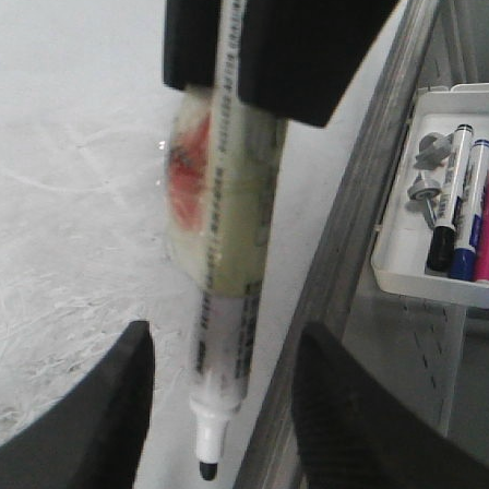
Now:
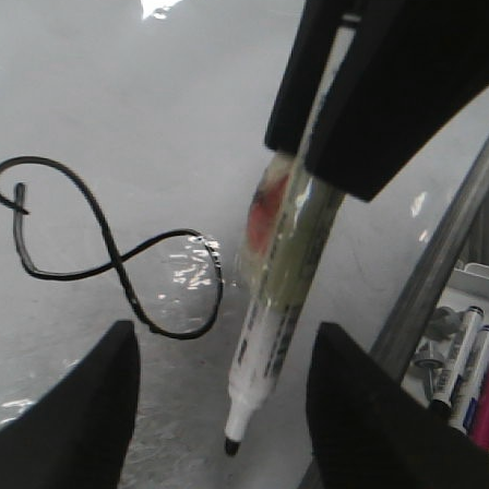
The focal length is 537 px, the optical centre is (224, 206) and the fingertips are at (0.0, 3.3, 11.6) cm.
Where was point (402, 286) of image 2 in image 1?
[365, 110]
